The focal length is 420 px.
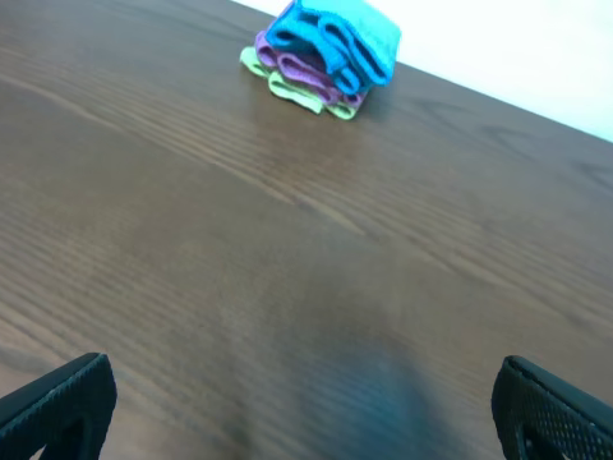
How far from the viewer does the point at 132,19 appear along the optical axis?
0.492 meters

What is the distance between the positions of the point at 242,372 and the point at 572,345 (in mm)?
233

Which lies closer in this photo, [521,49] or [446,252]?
[446,252]

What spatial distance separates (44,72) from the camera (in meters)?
0.383

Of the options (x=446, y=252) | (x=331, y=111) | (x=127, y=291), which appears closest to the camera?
(x=127, y=291)

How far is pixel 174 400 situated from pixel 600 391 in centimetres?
26.9

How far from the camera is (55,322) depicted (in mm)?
226

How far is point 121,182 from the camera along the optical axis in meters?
0.309

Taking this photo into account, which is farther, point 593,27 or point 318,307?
point 593,27

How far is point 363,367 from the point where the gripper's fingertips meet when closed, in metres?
0.164

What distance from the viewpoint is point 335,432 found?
219 millimetres

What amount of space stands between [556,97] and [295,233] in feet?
1.511

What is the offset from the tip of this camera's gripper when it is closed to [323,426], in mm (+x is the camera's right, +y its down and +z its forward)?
(12, 70, 124)

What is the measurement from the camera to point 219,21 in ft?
1.778

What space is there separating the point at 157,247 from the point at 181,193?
0.180 ft

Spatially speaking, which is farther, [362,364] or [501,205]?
[501,205]

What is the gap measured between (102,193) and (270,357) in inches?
6.74

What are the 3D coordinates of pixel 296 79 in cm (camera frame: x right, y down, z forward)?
(-0.9, -14.5, 40.0)

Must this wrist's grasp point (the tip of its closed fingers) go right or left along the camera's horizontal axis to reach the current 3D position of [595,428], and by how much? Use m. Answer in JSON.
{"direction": "right", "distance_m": 0.047}

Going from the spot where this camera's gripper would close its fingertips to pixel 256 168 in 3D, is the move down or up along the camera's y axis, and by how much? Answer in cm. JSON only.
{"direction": "up", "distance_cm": 8.6}

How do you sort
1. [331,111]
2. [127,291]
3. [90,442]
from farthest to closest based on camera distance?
[331,111]
[127,291]
[90,442]

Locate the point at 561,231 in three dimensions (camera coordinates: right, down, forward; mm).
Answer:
(235, 2, 384)

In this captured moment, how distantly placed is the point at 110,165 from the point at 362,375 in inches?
9.47

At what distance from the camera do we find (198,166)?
338 millimetres

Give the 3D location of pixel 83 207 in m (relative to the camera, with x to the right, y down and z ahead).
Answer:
(-0.155, -0.016, 0.284)

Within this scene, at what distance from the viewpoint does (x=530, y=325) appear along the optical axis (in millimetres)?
298

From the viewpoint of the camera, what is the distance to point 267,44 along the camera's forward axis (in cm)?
39.3
